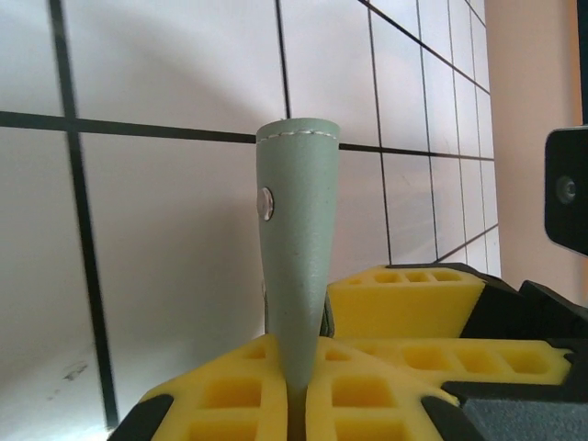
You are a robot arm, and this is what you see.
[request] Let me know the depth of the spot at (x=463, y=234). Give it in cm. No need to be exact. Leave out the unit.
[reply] 41
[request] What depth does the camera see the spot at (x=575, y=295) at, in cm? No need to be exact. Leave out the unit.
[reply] 55
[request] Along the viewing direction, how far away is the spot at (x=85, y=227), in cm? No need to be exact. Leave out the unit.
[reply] 11
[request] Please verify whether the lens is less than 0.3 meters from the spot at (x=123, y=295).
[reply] yes
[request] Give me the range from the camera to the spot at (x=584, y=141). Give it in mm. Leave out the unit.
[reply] 115
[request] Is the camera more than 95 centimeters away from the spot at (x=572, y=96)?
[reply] no
